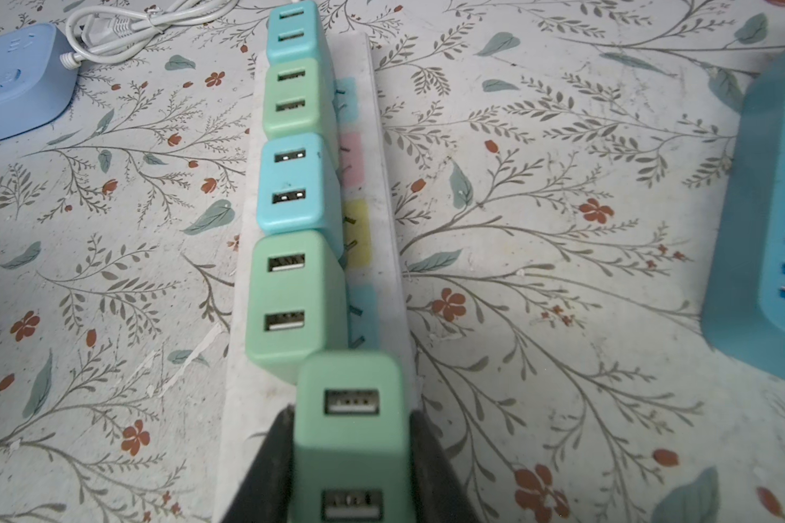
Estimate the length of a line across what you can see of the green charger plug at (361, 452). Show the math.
Physical size ≈ 2.4 cm
Edge pixels: (293, 452), (410, 452)
Size in the image = 410 - 293 = 117 px
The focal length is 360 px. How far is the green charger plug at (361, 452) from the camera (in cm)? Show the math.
Distance from the camera = focal length * physical size / size in the image = 360 * 2.4 / 117 = 7.4 cm
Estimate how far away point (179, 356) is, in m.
0.188
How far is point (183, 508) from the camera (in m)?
0.157
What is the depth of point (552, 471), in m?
0.141
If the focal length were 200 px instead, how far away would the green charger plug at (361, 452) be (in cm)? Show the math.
Distance from the camera = focal length * physical size / size in the image = 200 * 2.4 / 117 = 4.1 cm
